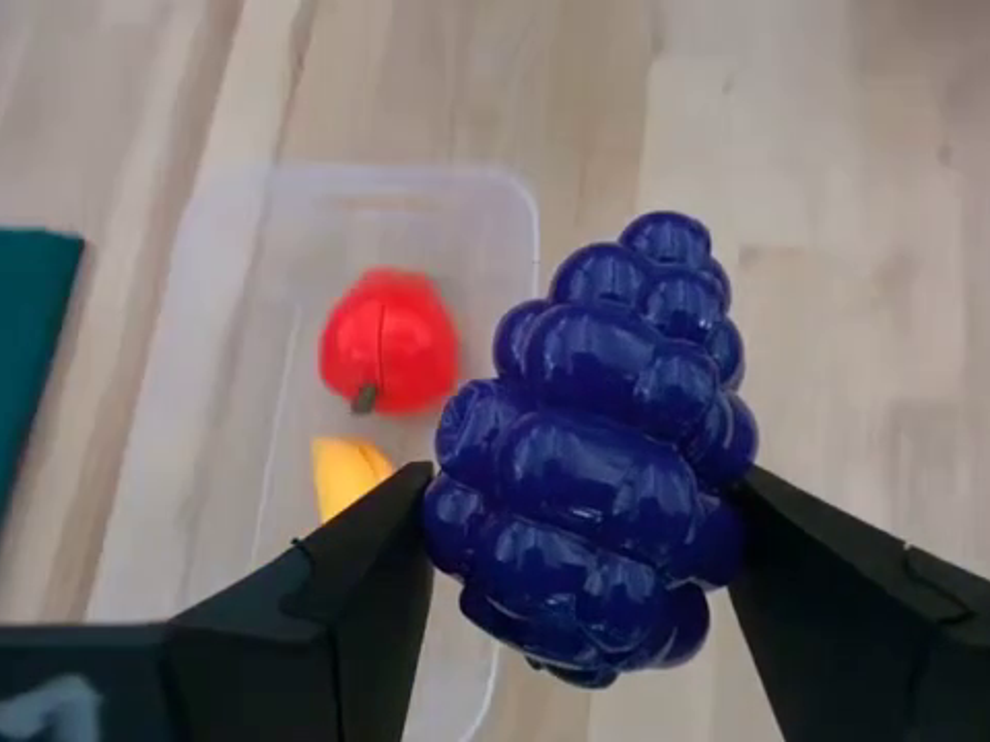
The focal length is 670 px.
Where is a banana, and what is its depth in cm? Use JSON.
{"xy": [353, 466], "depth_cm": 27.6}
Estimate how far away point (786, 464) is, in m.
0.28
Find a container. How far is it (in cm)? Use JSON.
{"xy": [289, 227], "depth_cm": 34.4}
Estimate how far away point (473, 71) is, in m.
0.35
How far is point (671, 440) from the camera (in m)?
0.09
